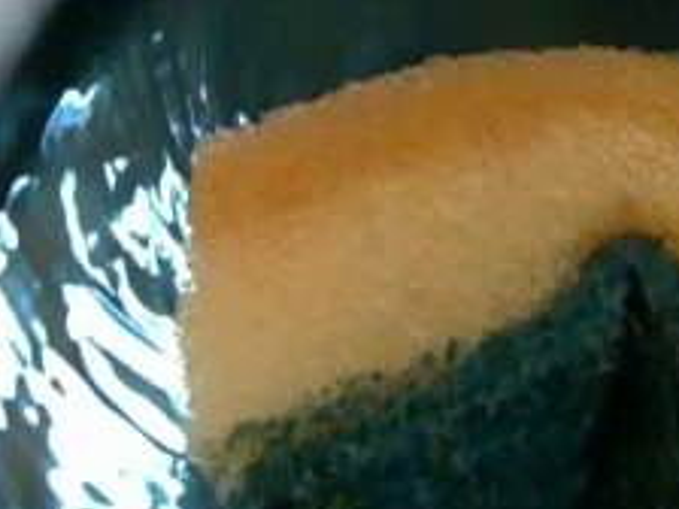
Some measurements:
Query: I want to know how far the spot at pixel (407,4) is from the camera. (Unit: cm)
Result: 20.8 centimeters
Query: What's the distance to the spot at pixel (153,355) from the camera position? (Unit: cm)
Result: 24.2 centimeters
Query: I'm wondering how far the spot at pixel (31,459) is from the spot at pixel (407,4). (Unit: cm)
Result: 13.6 centimeters
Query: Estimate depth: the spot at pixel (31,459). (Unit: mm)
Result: 253 millimeters
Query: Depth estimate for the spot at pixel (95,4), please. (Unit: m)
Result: 0.214 meters
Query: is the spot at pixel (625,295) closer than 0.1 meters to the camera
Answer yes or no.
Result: yes
